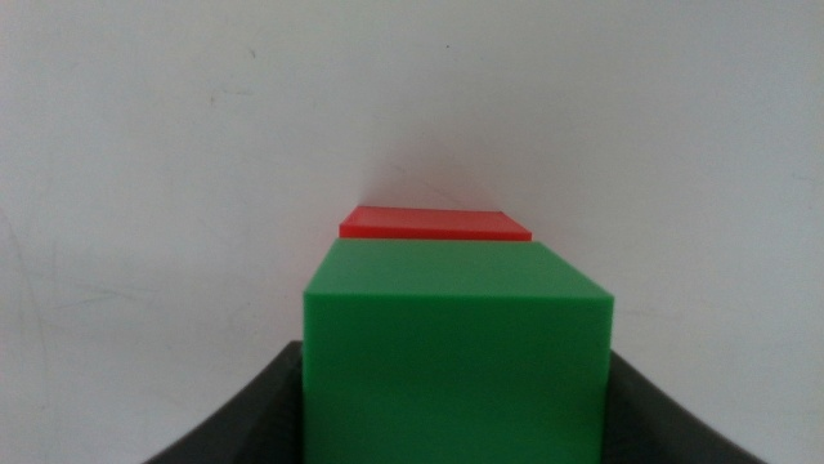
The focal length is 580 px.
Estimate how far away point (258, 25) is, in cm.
18.4
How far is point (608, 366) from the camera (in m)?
0.105
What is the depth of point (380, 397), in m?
0.107
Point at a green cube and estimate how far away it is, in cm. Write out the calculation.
Location: (456, 328)
Edge pixels: (304, 351), (609, 351)
Size in the image = 609 - 304 = 305 px
True size: about 5.5 cm
Depth = focal length * true size / size in the image = 580 * 5.5 / 305 = 10.5 cm
